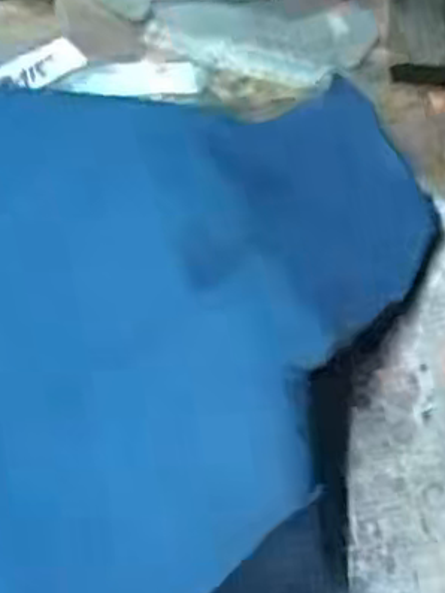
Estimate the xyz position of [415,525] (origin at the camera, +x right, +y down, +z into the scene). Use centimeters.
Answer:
(9.0, 10.6, 43.0)

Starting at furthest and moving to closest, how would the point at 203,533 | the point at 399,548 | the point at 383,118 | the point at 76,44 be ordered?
1. the point at 76,44
2. the point at 383,118
3. the point at 203,533
4. the point at 399,548

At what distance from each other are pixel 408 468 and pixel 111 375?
16.8 cm

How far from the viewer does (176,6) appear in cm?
69.5

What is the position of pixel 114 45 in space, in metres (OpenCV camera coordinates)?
(-0.073, -0.167, 0.676)

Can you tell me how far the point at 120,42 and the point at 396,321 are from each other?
305mm

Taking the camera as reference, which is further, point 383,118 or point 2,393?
point 383,118

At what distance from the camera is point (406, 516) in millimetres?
433

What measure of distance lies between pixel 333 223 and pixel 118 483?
7.21 inches

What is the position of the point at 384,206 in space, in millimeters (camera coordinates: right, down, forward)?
(89, -48, 529)

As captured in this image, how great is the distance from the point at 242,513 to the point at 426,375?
12.3cm

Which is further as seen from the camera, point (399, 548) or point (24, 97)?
point (24, 97)

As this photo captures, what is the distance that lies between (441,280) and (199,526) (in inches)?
7.26

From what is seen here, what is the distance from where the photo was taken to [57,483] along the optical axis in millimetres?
516

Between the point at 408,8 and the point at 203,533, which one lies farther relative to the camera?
the point at 408,8

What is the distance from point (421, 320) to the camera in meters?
0.493

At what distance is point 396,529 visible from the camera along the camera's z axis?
42.9cm

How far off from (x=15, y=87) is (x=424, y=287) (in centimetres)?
31.6

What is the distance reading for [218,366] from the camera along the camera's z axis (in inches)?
19.91

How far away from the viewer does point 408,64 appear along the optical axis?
0.633 m

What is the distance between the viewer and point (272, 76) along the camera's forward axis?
0.649 meters

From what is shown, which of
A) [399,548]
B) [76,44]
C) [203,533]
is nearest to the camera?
[399,548]

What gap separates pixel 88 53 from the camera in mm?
675
